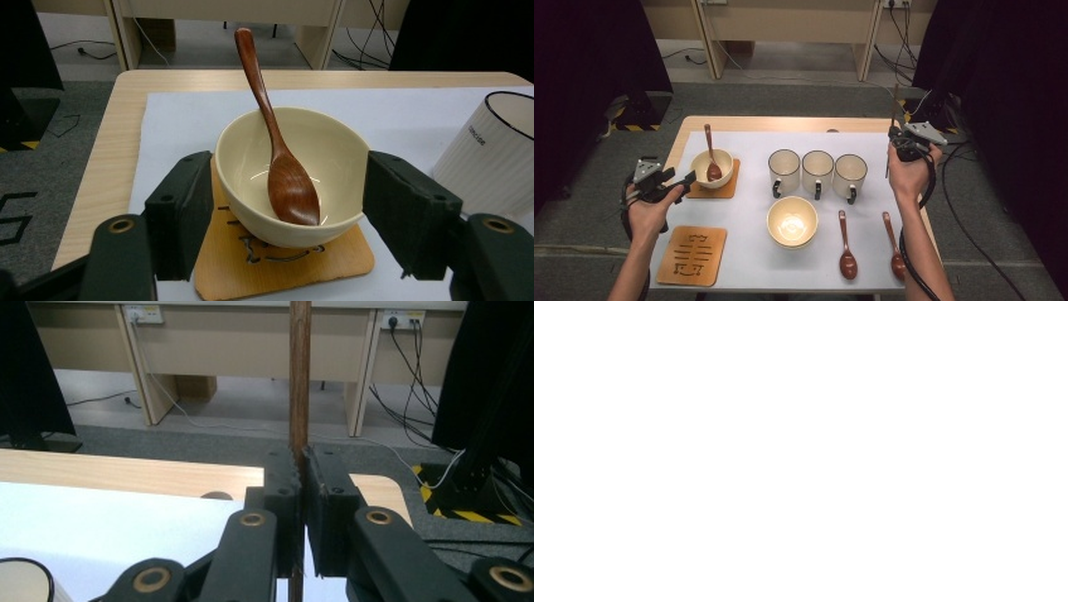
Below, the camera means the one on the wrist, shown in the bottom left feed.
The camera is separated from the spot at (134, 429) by 181 cm.
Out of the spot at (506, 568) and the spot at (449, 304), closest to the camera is the spot at (506, 568).
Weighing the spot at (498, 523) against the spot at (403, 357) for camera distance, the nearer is the spot at (498, 523).
